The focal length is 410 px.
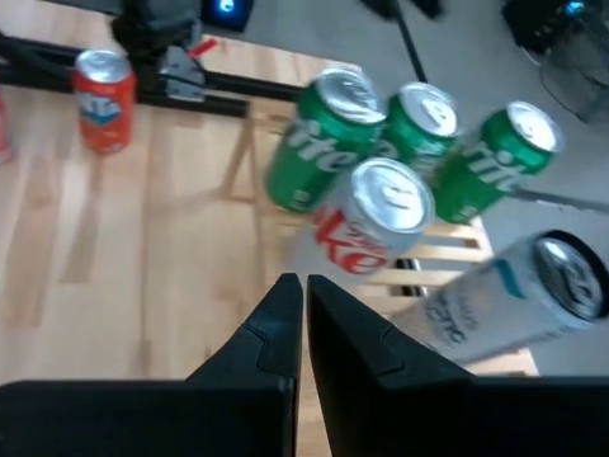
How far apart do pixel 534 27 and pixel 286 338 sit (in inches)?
145.82

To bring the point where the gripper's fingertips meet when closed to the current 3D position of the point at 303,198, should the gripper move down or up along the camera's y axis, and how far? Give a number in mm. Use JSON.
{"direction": "up", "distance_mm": 43}

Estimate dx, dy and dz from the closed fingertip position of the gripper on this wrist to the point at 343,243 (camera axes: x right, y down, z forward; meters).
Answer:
(0.022, -0.008, 0.153)

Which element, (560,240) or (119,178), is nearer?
(560,240)

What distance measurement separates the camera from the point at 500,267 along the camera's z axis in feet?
0.797

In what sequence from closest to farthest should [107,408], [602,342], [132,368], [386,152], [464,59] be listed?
[107,408] → [386,152] → [132,368] → [602,342] → [464,59]

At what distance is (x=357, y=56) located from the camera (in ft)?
7.666

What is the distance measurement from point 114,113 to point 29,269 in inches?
7.83

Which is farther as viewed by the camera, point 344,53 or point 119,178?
point 344,53

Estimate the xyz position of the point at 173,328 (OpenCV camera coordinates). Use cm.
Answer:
(-14.6, 11.1, 45.0)

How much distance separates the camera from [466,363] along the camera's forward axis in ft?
0.953

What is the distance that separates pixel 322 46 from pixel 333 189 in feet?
7.336

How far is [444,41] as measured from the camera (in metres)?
2.778

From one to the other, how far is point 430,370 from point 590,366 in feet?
7.118

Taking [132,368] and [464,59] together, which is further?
[464,59]

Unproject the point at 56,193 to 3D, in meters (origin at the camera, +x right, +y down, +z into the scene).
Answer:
(-0.298, -0.042, 0.472)

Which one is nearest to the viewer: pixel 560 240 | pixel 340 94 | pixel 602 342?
pixel 560 240

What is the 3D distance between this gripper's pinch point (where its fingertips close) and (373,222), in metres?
0.142

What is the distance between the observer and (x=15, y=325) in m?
0.391

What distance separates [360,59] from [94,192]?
2144 mm

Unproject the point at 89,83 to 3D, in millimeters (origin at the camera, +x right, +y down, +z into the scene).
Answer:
(-233, -157, 426)

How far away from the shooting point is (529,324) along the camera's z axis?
0.759ft

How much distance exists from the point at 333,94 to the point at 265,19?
221.6 cm

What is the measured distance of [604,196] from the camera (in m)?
2.514

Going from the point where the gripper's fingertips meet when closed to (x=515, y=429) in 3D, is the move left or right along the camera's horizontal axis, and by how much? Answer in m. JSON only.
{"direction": "right", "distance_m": 0.016}

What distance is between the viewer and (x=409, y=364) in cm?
6.3

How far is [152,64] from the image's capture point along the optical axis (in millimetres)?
538
